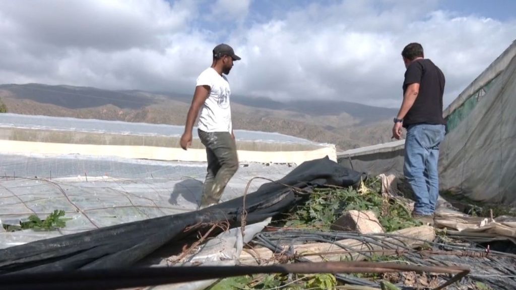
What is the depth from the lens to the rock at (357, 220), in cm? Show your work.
Edges: (330, 227), (383, 229)
Physical size across the line of sight ≈ 35.2 cm
Apparent size = √((383 − 330)² + (229 − 227)²) = 53 px
Focal length ≈ 500 px
Distance from the camera = focal length × physical size / apparent size = 500 × 35.2 / 53 = 332.1 cm
